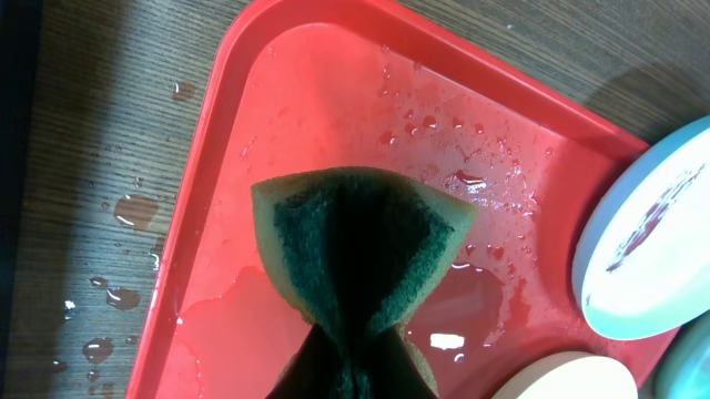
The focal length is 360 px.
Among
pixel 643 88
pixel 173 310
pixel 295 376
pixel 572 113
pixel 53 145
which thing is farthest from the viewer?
pixel 643 88

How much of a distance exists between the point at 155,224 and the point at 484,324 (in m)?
0.212

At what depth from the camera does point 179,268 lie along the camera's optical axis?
0.162 m

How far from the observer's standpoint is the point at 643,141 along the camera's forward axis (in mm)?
217

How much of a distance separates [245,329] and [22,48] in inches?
5.96

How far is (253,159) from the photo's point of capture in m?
0.163

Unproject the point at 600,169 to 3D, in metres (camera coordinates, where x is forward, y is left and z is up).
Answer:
(0.233, -0.160, 0.021)

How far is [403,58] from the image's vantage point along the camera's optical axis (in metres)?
0.169

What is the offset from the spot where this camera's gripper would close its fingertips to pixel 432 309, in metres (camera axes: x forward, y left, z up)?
(0.132, -0.049, -0.036)

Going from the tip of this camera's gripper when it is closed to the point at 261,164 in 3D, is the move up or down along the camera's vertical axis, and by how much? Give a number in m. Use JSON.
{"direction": "up", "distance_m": 0.050}

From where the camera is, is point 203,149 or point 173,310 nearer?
point 203,149

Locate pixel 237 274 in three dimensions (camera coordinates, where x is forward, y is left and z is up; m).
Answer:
(0.179, 0.059, -0.037)

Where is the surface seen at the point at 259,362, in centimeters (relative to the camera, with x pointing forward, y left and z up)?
(20.1, 5.4, -9.1)

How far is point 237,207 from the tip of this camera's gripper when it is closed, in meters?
0.095

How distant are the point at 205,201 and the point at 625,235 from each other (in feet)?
0.867

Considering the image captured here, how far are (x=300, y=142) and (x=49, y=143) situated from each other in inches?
3.88

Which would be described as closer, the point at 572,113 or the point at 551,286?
the point at 572,113

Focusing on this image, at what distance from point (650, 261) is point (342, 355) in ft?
0.979

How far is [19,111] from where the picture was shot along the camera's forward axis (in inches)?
5.26

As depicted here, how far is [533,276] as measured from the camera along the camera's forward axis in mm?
246

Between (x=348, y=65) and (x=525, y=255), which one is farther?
(x=525, y=255)

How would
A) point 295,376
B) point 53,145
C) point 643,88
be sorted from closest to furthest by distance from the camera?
point 295,376 < point 53,145 < point 643,88

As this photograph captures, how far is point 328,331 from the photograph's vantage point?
0.075m

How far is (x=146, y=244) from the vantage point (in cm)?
16.4

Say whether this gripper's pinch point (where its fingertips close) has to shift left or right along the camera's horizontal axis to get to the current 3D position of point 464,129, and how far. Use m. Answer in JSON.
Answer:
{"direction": "right", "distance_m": 0.059}

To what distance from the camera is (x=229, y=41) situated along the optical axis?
0.132m

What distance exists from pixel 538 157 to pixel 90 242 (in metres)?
0.236
